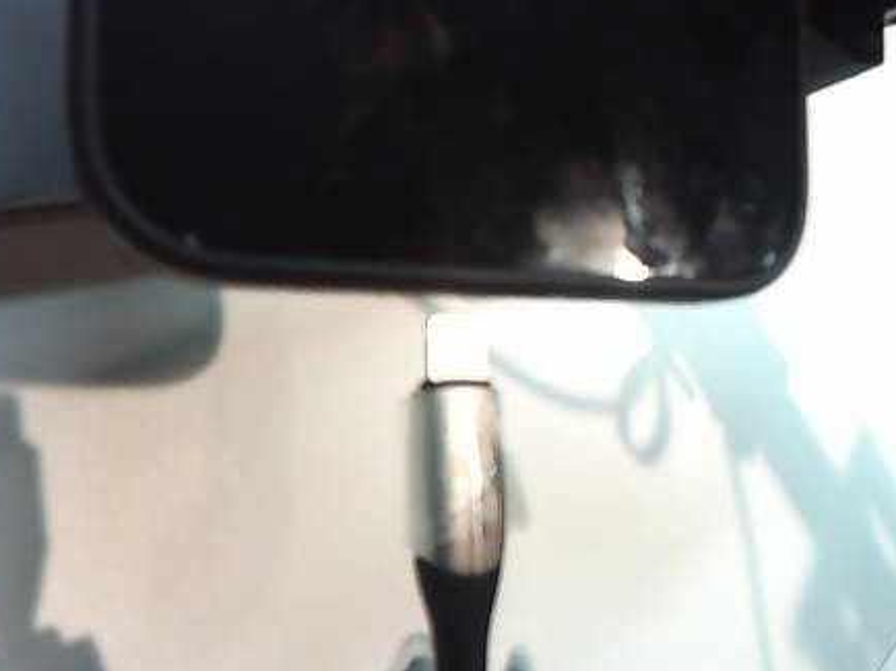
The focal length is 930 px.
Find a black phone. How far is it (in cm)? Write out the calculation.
Position in the image: (393, 52)
Endpoints: (73, 56), (797, 56)
Span in pixels = 797 − 73 = 724 px
True span ≈ 7.8 cm
Distance from the camera = focal length × true span ÷ span in pixels = 930 × 7.8 ÷ 724 = 10.0 cm
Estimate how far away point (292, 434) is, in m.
0.18
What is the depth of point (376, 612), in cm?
18.3
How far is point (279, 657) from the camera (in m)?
0.17
